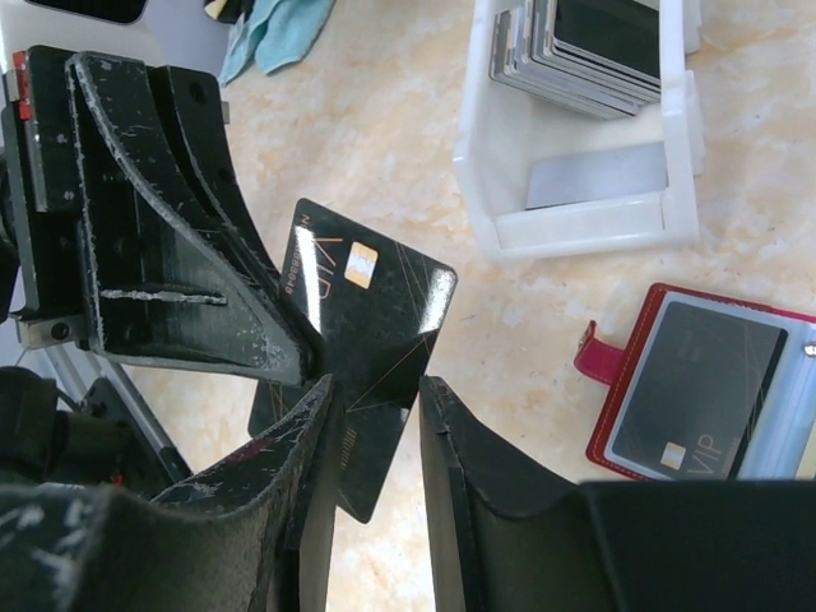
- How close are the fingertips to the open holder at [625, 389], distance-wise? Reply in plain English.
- That's about 189 millimetres.
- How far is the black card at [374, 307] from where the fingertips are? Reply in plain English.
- The fingertips are 21 millimetres from the black card at [374, 307].
